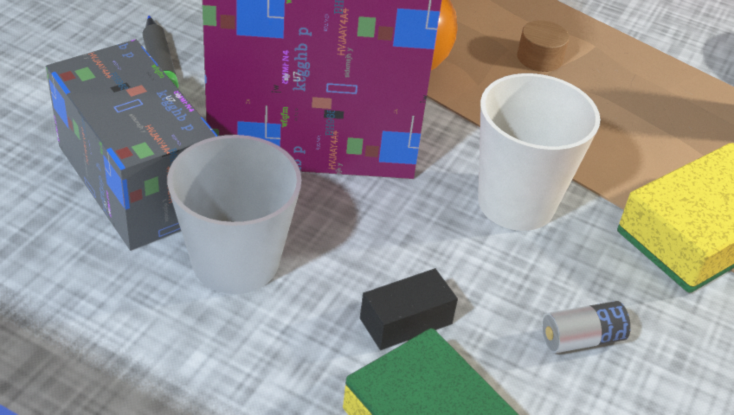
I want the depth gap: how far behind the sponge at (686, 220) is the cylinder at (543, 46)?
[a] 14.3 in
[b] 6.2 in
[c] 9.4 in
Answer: b
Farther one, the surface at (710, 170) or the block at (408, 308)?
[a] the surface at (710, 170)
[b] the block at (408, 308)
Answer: a
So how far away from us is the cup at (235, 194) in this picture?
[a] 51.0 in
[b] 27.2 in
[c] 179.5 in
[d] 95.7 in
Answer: b
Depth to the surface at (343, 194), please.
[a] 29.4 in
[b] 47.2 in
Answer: a
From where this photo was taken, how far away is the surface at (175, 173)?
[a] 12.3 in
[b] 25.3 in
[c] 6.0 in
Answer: b
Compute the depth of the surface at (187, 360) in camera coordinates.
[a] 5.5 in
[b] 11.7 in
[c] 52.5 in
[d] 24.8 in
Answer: d
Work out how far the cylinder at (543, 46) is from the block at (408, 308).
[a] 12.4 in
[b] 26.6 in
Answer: a
